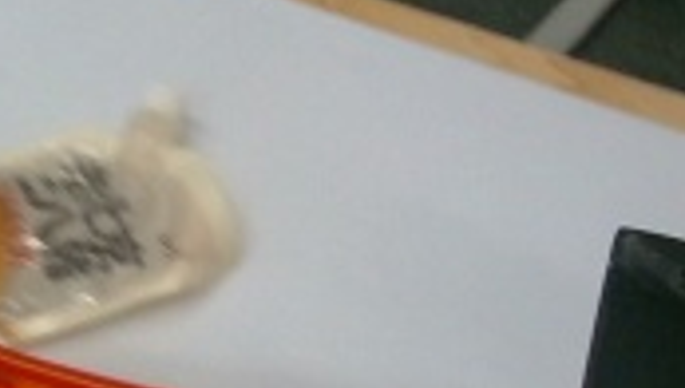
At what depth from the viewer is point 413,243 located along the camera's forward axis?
316mm

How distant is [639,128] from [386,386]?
17.0 centimetres

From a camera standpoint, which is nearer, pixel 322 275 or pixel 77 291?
pixel 77 291

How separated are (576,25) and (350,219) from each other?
51.05 inches

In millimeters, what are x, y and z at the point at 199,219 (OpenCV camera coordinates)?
(-50, 9, 296)

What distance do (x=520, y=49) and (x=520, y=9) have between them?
120.4cm

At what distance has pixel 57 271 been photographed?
0.892 ft

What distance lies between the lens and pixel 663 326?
8.9 cm

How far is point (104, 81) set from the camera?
0.371 meters

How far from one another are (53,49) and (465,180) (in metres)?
0.193

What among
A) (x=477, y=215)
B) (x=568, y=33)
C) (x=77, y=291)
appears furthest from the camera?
(x=568, y=33)

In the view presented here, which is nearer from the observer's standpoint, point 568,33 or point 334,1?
point 334,1

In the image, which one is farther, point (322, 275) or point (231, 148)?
point (231, 148)

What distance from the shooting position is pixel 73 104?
357 mm

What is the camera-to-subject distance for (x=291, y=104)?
0.369m

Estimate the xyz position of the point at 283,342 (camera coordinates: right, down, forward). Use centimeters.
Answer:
(-2.0, 4.8, 27.7)

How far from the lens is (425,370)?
0.905ft

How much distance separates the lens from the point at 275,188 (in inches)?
12.99

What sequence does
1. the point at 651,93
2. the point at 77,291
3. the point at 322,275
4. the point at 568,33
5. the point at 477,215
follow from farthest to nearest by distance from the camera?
1. the point at 568,33
2. the point at 651,93
3. the point at 477,215
4. the point at 322,275
5. the point at 77,291

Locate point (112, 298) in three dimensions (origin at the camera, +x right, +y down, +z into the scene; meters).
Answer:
(-0.074, 0.034, 0.270)

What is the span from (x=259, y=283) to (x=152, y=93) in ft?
0.301

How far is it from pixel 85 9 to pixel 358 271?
20.6cm

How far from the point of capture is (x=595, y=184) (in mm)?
348
